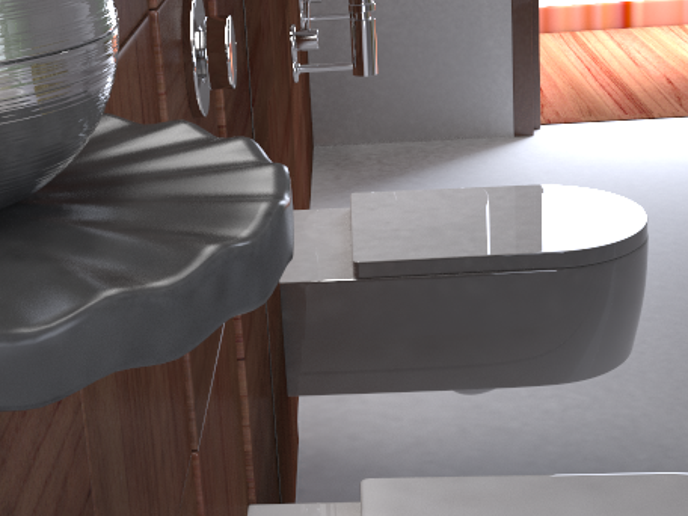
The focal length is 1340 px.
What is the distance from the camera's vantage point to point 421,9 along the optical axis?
1461mm

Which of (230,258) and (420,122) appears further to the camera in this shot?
(420,122)

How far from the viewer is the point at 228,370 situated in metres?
1.19

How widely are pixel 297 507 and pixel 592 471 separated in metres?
0.48

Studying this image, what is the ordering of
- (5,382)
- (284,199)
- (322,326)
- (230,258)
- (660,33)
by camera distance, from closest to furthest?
(5,382), (230,258), (284,199), (660,33), (322,326)

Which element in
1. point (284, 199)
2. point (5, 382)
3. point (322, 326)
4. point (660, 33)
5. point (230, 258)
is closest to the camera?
point (5, 382)

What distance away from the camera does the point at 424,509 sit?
1260 millimetres

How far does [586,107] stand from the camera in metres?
1.50

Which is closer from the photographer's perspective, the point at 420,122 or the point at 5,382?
the point at 5,382

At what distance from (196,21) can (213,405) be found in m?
0.30

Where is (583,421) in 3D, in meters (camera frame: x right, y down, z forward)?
(0.28, 0.19, 1.63)

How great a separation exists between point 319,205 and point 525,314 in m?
0.27

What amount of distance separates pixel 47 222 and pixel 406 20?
3.73 ft

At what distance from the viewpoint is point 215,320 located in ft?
1.10

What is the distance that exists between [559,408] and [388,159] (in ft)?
1.21

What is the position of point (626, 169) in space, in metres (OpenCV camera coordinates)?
(0.31, -0.10, 1.52)

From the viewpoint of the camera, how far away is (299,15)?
4.79 ft

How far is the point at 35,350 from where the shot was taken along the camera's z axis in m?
0.30

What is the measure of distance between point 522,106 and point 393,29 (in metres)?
0.17

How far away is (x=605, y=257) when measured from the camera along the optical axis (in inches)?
61.4

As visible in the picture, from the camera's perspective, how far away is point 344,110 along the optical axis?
150 centimetres

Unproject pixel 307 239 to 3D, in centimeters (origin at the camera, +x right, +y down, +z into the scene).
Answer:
(-4, -2, 155)

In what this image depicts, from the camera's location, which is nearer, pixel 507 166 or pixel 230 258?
pixel 230 258
